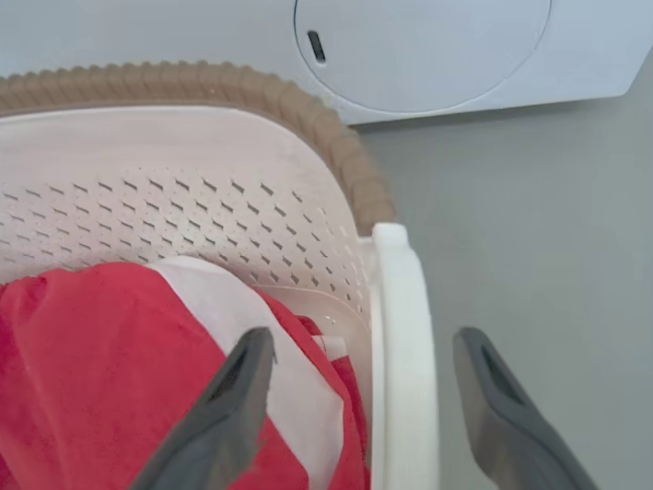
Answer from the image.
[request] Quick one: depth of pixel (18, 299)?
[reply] 8.2 inches
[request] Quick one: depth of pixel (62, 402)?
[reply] 7.0 inches
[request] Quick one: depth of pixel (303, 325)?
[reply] 7.7 inches
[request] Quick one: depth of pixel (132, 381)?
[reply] 7.0 inches
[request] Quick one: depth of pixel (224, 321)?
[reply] 7.4 inches
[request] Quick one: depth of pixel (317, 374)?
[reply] 7.2 inches
